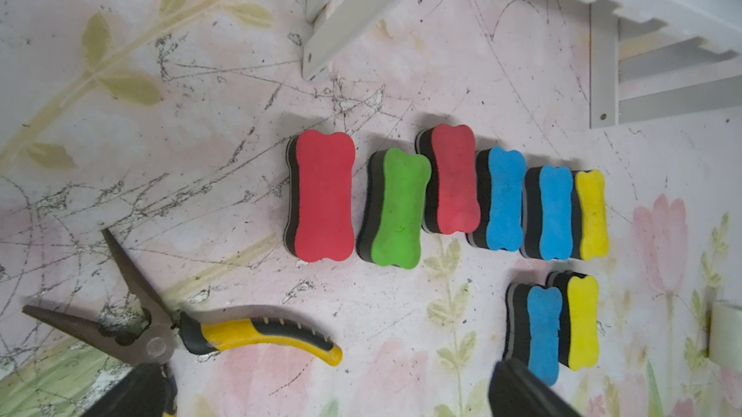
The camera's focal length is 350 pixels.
To fit around the red eraser at <321, 239>, the fingers should spread 35 millimeters.
